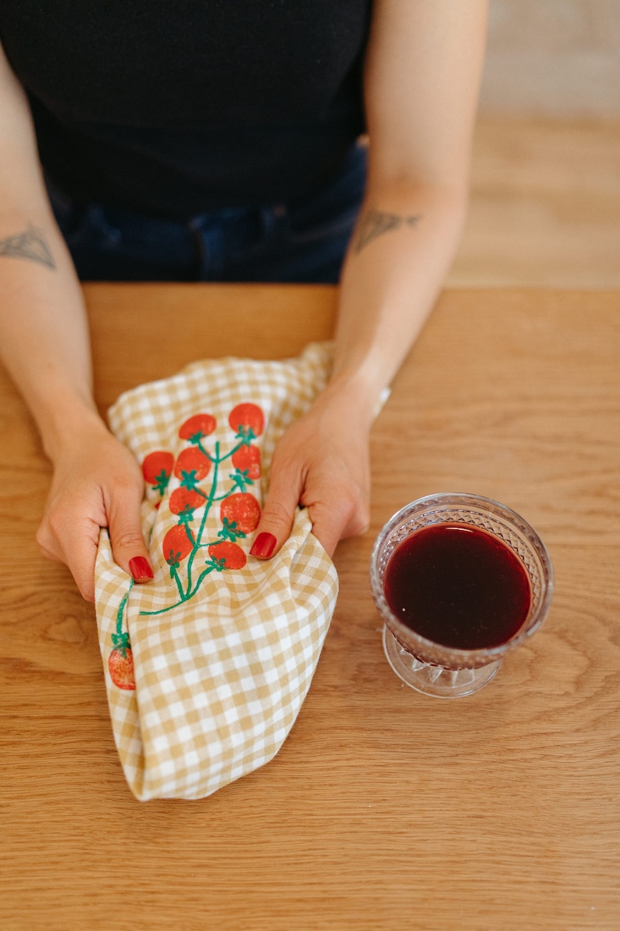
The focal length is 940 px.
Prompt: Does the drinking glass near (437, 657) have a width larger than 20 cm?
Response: No.

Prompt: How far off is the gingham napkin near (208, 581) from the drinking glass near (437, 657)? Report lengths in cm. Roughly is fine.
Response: Best guess: 13 cm.

